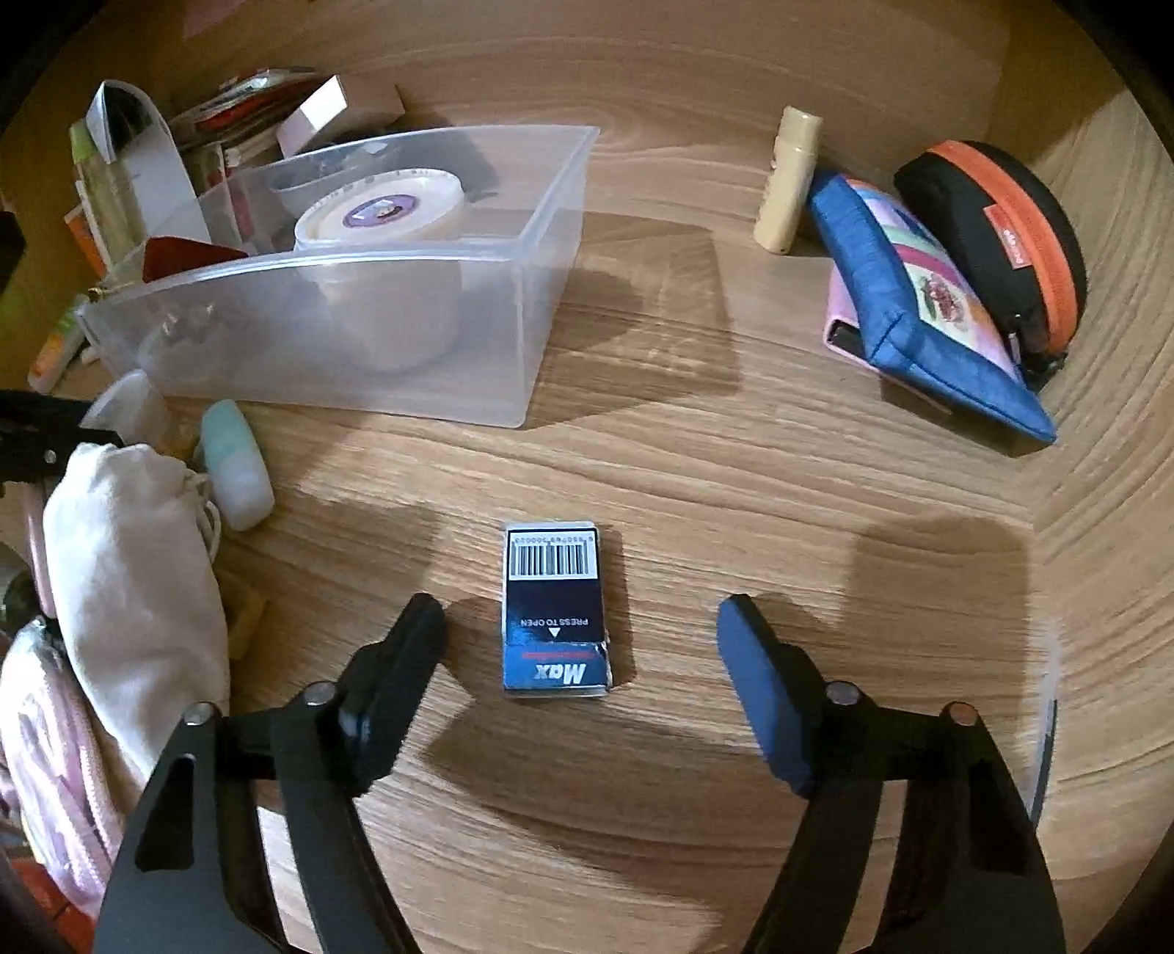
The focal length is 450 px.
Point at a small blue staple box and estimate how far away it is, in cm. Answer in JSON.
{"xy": [555, 609], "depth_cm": 11.5}
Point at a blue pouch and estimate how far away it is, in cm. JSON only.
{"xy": [924, 315], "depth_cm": 12.6}
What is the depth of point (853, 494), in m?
0.145
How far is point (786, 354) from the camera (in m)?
0.187
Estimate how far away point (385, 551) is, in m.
0.129
